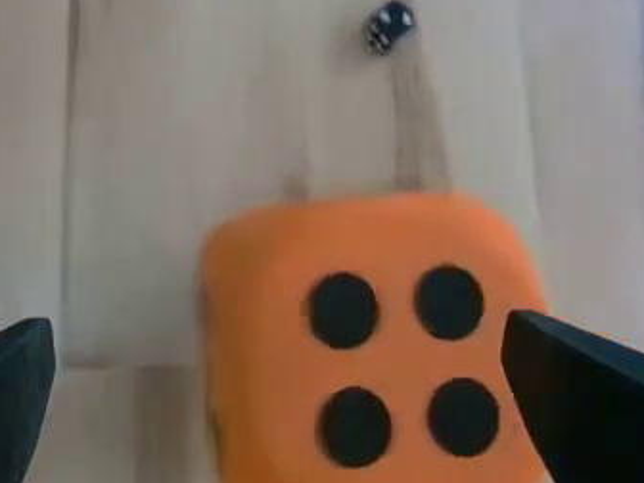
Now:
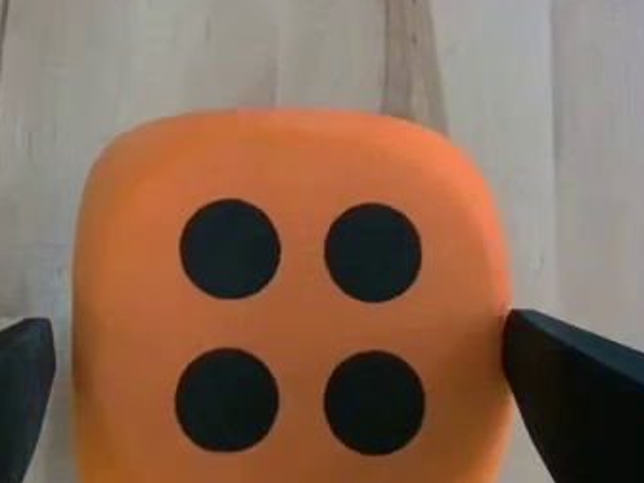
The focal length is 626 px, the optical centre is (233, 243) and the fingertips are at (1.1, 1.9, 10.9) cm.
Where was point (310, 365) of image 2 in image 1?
[413, 394]
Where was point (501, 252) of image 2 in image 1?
[539, 293]
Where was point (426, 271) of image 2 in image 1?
[489, 313]
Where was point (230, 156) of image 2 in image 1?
[334, 237]
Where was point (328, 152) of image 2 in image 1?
[408, 228]
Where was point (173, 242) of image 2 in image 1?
[299, 309]
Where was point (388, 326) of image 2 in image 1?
[466, 359]
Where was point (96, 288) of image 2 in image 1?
[244, 349]
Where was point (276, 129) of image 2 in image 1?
[364, 213]
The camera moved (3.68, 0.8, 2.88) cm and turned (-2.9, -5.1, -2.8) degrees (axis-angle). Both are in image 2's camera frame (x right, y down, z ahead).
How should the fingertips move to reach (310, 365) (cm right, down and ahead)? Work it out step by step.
Match in image 1: (413, 394)
Lens distortion: small
With the camera's turn undone = (413, 394) rotated by (2.9, 5.1, 2.8) degrees = (466, 375)
Shift in x = 466 - 310 = 156 px
Pixels from centre = 466 - 233 = 233 px
Depth = (focal length * move right - pixels from centre * move ahead) / shift = (626 * 3.68 - 233 * 2.88) / 156 = (2303.68 - 671.04) / 156 = 1632.64 / 156 = 10.5 cm
Right of the camera = (x - centre x) * depth / focal length = (310 - 233) * 10.5 / 626 = 1.3 cm
Down from the camera = (y - centre y) * depth / focal length = (365 - 243) * 10.5 / 626 = 2.0 cm
Offset = (right, down, depth) - fingertips = (1.3, 2.0, 10.5) - (1.1, 1.9, 10.9) = (0.2, 0.1, -0.4) cm
Is that point where the fingertips would close? yes
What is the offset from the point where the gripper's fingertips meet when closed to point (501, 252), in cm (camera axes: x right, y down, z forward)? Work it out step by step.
Match in image 1: (539, 293)
Lens distortion: small
With the camera's turn undone = (539, 293) rotated by (2.9, 5.1, 2.8) degrees = (608, 280)
Shift in x = 608 - 501 = 107 px
Pixels from centre = 608 - 233 = 375 px
Depth = (focal length * move right - pixels from centre * move ahead) / shift = (626 * 3.68 - 375 * 2.88) / 107 = (2303.68 - 1080) / 107 = 1223.68 / 107 = 11.4 cm
Right of the camera = (x - centre x) * depth / focal length = (501 - 233) * 11.4 / 626 = 4.9 cm
Down from the camera = (y - centre y) * depth / focal length = (252 - 243) * 11.4 / 626 = 0.2 cm
Offset = (right, down, depth) - fingertips = (4.9, 0.2, 11.4) - (1.1, 1.9, 10.9) = (3.8, -1.7, 0.5) cm
Is that point where the fingertips would close? maybe
